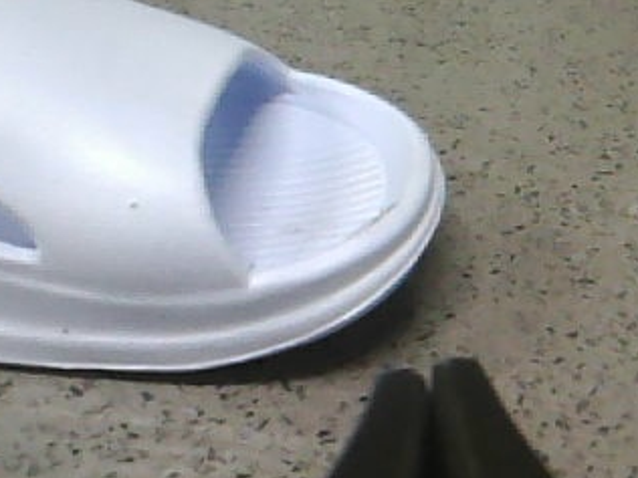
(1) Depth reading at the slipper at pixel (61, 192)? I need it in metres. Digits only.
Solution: 0.184
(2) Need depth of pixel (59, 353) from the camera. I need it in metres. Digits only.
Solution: 0.198
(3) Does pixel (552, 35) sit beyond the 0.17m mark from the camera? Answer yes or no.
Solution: yes
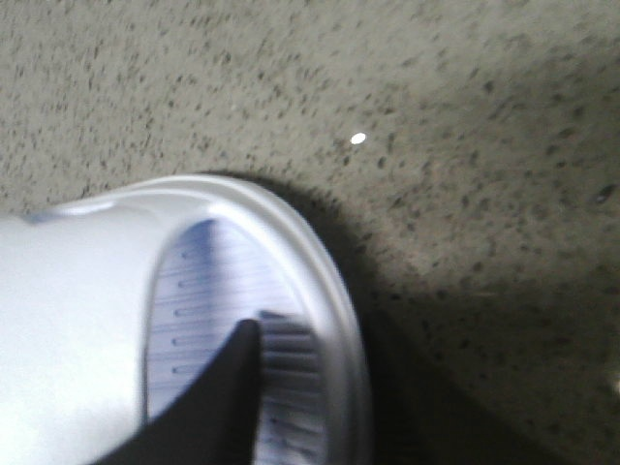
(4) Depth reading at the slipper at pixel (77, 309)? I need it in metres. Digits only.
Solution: 0.111
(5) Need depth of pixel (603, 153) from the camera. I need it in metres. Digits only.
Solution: 0.111
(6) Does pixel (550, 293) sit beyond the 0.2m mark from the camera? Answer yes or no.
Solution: no
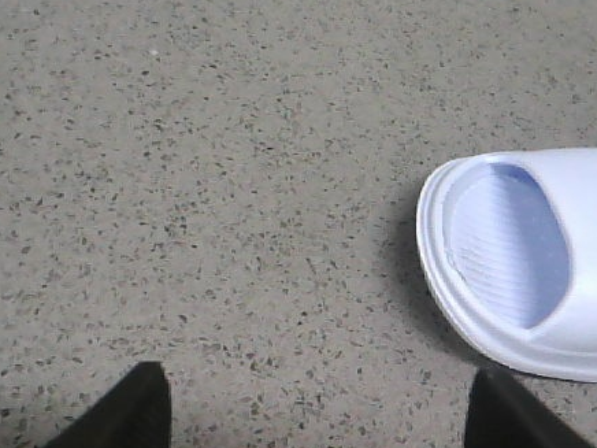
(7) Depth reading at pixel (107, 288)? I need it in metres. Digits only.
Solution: 0.229
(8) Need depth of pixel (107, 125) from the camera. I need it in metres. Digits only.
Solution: 0.266
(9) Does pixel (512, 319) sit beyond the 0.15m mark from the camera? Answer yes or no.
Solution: yes
